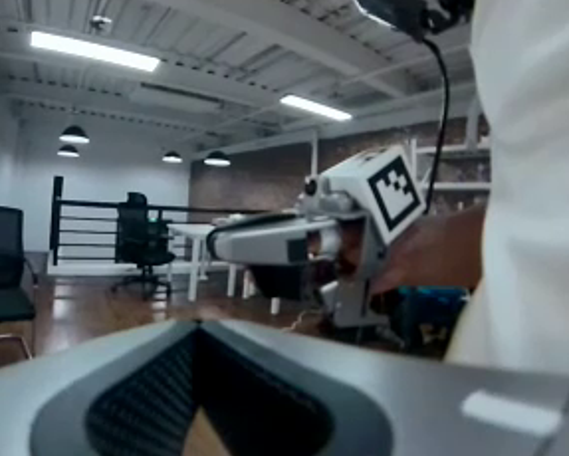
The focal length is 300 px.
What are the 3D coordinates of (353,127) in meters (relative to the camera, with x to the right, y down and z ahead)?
(1.166, -1.562, 4.848)

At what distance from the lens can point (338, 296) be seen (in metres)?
0.295

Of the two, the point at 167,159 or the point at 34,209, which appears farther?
the point at 167,159

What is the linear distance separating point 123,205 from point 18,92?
7.974 ft

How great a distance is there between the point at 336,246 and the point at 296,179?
4.941 meters

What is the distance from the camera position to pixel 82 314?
2085 mm

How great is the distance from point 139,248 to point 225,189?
2.528m

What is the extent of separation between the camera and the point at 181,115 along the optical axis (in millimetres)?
4213

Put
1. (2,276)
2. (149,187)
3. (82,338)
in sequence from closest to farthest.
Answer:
1. (2,276)
2. (82,338)
3. (149,187)

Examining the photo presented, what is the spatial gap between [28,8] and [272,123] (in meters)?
4.026

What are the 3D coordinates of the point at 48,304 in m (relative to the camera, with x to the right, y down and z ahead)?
(-1.948, 0.759, 2.048)

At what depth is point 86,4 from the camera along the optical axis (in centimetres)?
174.7

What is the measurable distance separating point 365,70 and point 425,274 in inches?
120.54

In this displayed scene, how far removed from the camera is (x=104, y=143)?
3.790 metres

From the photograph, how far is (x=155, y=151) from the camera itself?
4344 millimetres

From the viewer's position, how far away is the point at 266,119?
4911mm

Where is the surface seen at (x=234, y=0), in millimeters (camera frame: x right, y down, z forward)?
(-250, -1628, 1794)

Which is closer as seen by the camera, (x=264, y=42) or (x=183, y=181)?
(x=264, y=42)

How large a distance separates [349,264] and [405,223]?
0.061 m

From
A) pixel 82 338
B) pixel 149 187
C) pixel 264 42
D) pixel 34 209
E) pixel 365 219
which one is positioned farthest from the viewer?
pixel 149 187

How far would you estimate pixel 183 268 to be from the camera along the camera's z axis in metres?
3.757

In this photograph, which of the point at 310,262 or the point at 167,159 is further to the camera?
the point at 167,159

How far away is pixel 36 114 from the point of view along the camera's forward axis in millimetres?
3092
